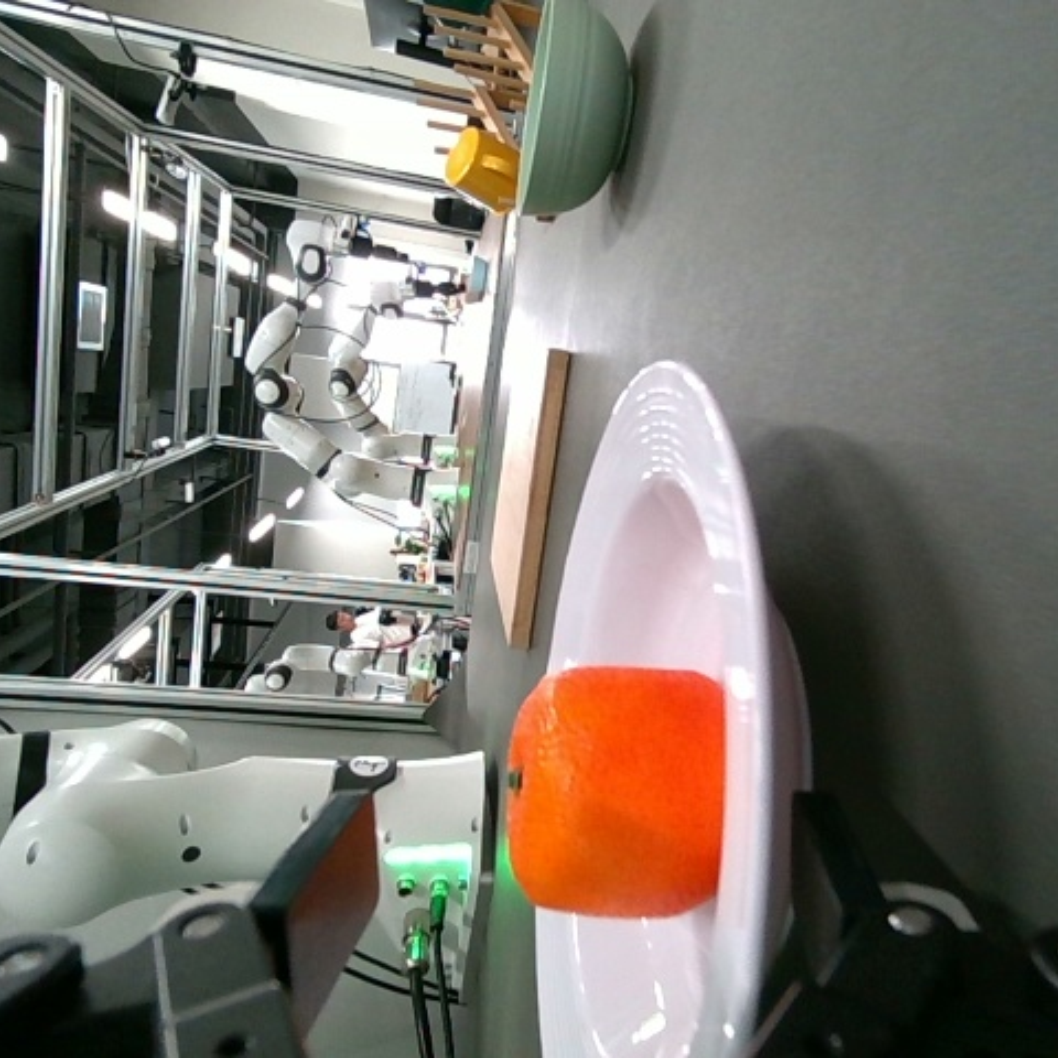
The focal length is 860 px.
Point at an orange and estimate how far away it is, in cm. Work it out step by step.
Location: (613, 748)
Edge pixels: (616, 668), (616, 915)
Apparent size = 915 - 668 = 247 px
Actual size ≈ 5.8 cm
Distance from the camera = focal length × actual size / apparent size = 860 × 5.8 / 247 = 20.2 cm
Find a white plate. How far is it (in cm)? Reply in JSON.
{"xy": [664, 578], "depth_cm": 26.9}
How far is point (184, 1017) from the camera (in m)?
0.090
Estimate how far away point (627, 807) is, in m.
0.193
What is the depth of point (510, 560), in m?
0.754
